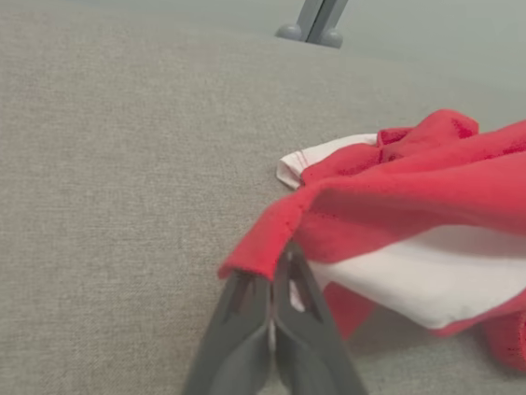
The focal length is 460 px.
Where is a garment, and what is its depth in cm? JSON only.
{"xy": [459, 225], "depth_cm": 13.7}
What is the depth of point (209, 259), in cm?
21.4
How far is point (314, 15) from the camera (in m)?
0.702
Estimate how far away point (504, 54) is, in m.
0.847
